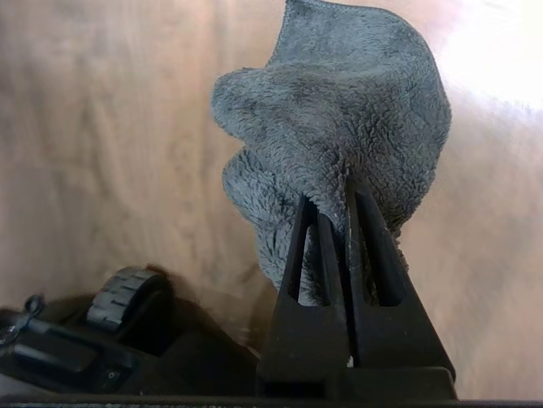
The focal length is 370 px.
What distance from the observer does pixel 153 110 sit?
1.673 feet

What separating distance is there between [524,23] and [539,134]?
0.116 metres

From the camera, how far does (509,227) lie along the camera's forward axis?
16.67 inches

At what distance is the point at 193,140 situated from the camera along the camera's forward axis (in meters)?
0.510

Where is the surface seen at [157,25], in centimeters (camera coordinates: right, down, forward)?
(-13.6, -21.4, 45.6)

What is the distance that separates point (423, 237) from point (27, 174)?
24.06 inches

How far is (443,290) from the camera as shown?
0.484 metres

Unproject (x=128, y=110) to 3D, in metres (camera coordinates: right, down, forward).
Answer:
(-0.195, -0.128, 0.523)

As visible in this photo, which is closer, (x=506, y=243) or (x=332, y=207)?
(x=332, y=207)

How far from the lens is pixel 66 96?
21.22 inches

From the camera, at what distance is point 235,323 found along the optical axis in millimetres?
622

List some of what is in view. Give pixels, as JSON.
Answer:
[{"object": "cloth", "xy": [338, 113]}]

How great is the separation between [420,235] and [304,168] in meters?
0.390

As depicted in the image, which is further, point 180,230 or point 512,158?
point 180,230

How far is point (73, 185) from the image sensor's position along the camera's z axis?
0.609m

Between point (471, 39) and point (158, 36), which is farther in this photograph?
point (158, 36)

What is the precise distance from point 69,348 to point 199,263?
19.9cm

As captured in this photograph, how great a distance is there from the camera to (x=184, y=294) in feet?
2.073
